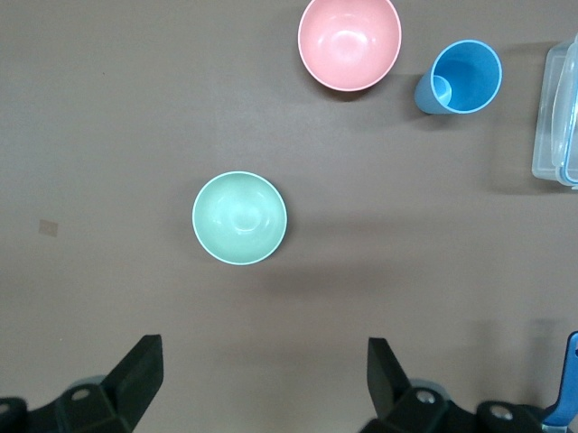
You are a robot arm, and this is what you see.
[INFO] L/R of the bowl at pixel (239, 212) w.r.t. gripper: left
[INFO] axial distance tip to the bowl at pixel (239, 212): 37.8 centimeters
